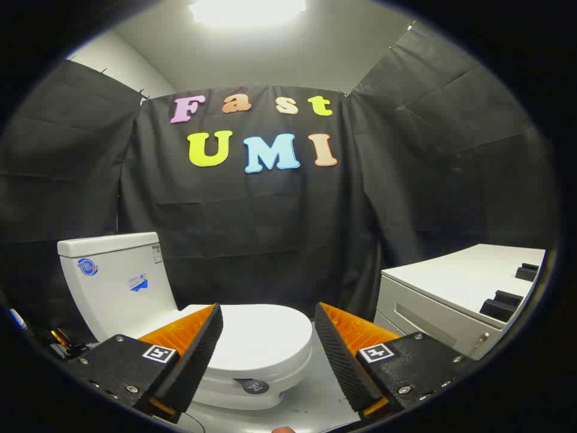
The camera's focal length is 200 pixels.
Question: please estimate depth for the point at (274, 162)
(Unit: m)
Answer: Approx. 1.27 m.

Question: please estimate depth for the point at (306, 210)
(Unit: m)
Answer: Approx. 1.23 m.

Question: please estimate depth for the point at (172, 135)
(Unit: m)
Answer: Approx. 1.20 m.

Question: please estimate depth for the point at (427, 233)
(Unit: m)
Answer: Approx. 0.82 m.

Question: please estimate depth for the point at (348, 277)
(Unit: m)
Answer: Approx. 1.20 m.

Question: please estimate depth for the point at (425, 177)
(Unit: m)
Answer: Approx. 0.85 m.

